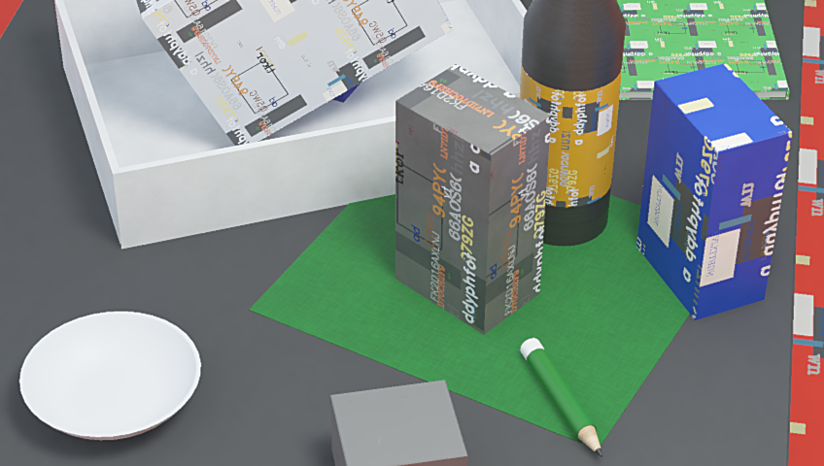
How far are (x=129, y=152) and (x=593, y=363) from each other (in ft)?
1.459

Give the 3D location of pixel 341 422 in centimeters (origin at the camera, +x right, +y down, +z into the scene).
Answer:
(-4.7, 12.7, 128.5)

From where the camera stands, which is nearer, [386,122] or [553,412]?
[553,412]

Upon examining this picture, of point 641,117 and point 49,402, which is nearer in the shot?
point 49,402

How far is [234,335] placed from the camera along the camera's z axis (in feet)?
4.697

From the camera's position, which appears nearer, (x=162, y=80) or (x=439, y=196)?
(x=439, y=196)

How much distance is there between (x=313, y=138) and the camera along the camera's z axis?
149.8 cm

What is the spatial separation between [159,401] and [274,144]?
23.5 centimetres

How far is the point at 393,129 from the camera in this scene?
151.8 centimetres

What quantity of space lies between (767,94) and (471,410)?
46.6 centimetres

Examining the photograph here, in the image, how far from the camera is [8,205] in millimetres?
1548

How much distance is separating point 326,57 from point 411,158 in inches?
7.77

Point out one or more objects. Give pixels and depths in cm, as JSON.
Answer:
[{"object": "marker", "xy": [561, 394], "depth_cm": 136.4}, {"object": "bowl", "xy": [110, 375], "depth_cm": 139.3}]

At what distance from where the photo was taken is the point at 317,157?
4.960ft

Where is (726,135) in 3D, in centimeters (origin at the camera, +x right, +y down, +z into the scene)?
(22.3, -6.9, 135.6)

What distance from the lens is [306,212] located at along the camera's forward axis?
1.543 meters

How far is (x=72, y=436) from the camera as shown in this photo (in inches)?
53.19

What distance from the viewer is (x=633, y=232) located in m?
1.525
